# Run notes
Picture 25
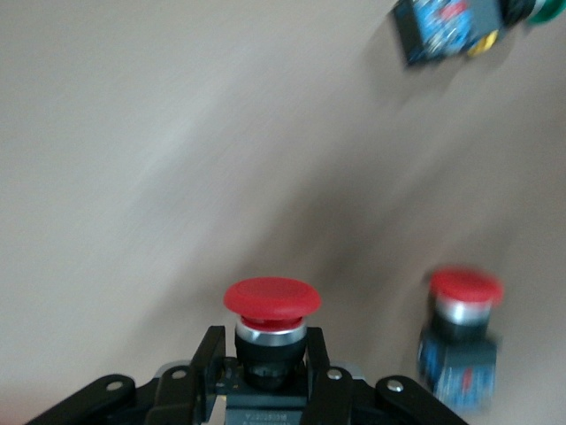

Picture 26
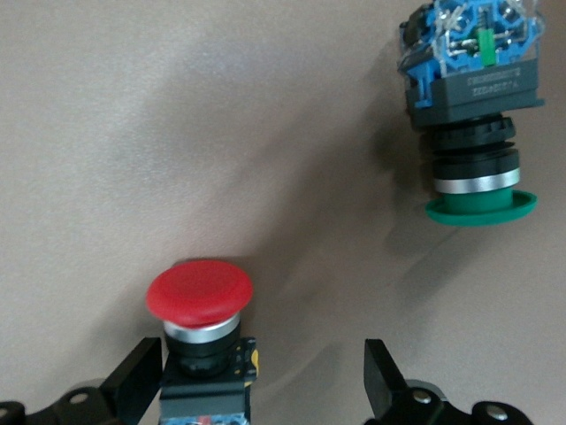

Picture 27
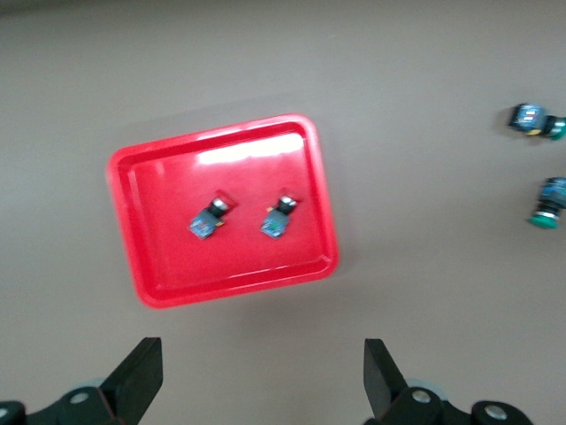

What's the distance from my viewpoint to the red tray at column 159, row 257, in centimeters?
The red tray at column 159, row 257 sits about 58.0cm away.
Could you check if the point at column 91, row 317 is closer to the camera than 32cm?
no
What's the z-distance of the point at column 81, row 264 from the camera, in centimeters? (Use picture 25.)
It's about 19.8cm away.
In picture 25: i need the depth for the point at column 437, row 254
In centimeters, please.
The depth is 22.8cm.
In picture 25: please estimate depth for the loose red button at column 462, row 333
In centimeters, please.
Depth: 20.8cm.
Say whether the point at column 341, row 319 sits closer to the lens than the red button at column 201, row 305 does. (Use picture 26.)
no
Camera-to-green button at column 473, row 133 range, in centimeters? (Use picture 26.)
About 11.7cm.
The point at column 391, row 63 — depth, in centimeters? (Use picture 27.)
It's about 54.7cm away.
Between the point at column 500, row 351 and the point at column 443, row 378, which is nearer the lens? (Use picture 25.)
That's the point at column 443, row 378.
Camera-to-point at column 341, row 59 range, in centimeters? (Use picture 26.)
13.3cm from the camera.
